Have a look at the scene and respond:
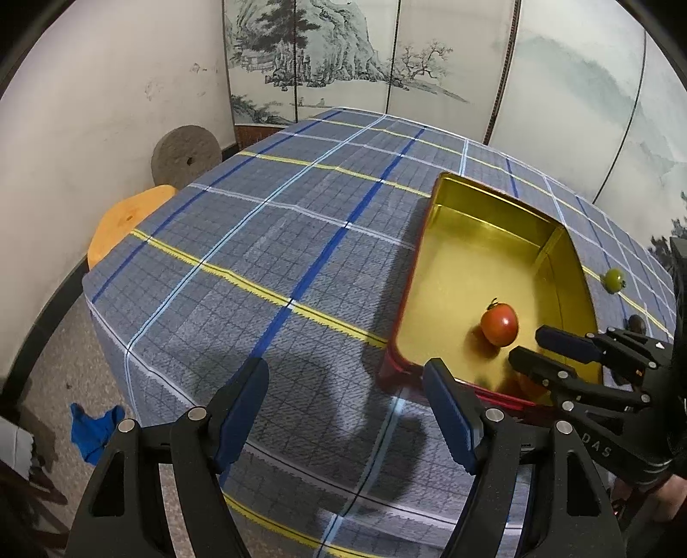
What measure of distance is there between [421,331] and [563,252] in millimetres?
217

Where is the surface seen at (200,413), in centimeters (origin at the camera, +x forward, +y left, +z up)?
(7.0, 4.7, -4.0)

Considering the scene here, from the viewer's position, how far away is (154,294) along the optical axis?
20.3 cm

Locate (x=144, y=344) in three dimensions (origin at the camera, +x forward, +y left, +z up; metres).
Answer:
(0.170, 0.166, -0.045)

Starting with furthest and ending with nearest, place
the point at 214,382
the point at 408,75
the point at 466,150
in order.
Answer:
the point at 408,75 > the point at 466,150 > the point at 214,382

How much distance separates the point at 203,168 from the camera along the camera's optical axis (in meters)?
1.270

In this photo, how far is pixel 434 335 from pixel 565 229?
0.739 feet

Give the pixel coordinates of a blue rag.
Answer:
(92, 429)

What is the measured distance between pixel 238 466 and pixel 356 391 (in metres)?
0.094

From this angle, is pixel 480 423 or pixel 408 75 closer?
pixel 480 423

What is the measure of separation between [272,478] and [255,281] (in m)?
0.157

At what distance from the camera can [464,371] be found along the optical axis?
0.176 metres

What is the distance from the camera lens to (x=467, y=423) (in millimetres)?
69

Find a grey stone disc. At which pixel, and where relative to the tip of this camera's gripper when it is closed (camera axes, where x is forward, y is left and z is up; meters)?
(187, 155), offset (1.016, 0.878, 0.795)

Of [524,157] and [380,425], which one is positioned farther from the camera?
[524,157]

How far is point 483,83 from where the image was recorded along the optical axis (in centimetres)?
59.5

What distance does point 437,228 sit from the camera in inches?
10.71

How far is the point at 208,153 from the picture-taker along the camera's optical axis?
4.119 feet

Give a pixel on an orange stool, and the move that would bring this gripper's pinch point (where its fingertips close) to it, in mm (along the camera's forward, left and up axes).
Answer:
(125, 223), offset (391, 600, 218)

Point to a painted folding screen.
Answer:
[344,56]

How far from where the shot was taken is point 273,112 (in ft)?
3.968
